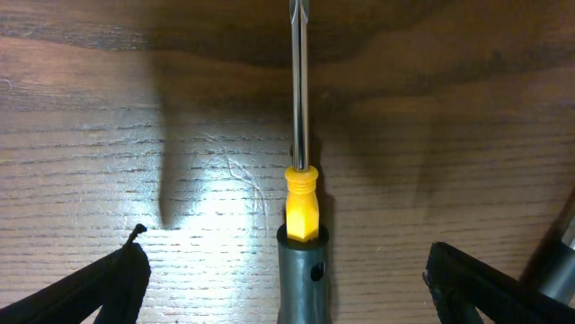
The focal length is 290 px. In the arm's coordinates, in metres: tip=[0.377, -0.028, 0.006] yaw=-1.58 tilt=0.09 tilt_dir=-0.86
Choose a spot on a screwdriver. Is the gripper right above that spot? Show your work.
Screwdriver: at (302, 235)
Going straight down, the gripper lands at: (283, 263)
Offset right in the picture: about 0.006 m
Offset up in the picture: about 0.010 m
Picture right, in the arm's axes = (cos(yaw), sin(yaw)) = (cos(-1.58), sin(-1.58)) = (-0.009, -1.000)
Picture up, in the arm's axes = (-sin(yaw), cos(yaw)) = (1.000, -0.009)
Move = offset right * picture right + offset up * picture up = 0.006 * (-0.009, -1.000) + 0.010 * (1.000, -0.009) = (0.010, -0.006) m
Goal = tip + move = (0.377, -0.028) + (0.010, -0.006) = (0.387, -0.034) m
Distance to move = sqrt(0.010^2 + (-0.006)^2) = 0.012 m
Lined up (within 0.02 m)? 0.012 < 0.02, so yes
